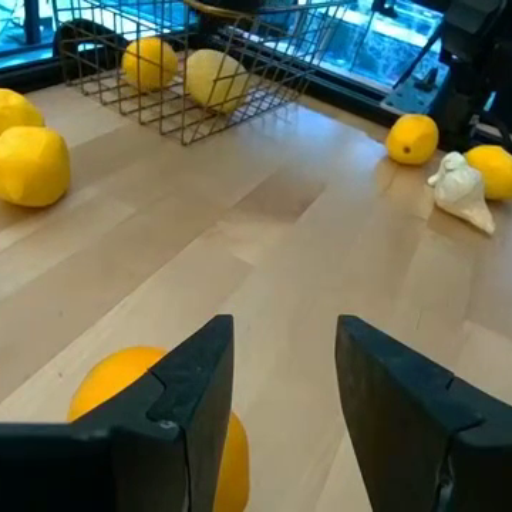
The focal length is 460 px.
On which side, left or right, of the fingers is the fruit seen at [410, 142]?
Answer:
Right.
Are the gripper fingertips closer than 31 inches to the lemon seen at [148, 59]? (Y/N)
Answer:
Y.
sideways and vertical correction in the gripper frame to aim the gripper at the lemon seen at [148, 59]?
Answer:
Left 3.9 inches, up 3.5 inches.
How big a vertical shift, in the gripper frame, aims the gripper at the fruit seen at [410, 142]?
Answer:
Up 0.4 inches.
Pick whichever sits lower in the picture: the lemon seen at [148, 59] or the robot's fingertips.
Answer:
The robot's fingertips.
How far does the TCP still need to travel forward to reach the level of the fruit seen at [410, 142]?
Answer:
15.2 inches.
